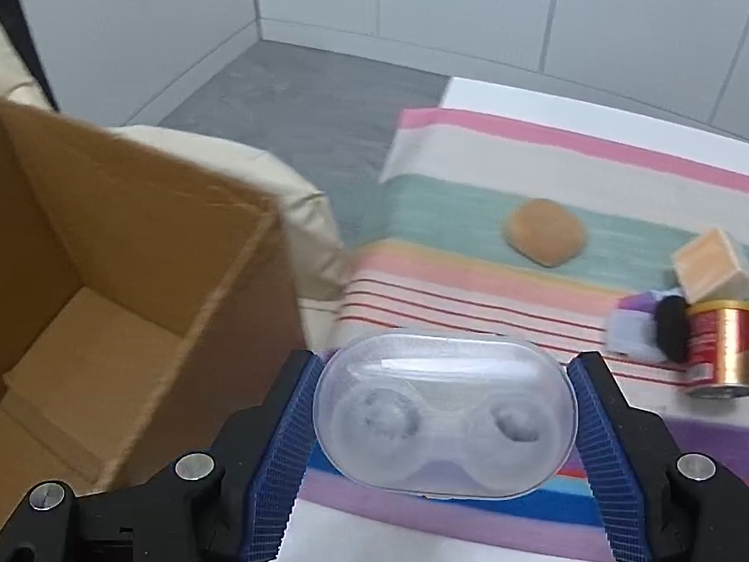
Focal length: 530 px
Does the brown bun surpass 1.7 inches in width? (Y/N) Y
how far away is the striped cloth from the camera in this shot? The distance between the lens and the striped cloth is 19.6 inches.
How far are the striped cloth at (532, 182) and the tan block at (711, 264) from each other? Going straight from the striped cloth to the tan block covers 7.4 inches.
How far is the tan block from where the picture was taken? The tan block has a depth from the camera of 14.8 inches.
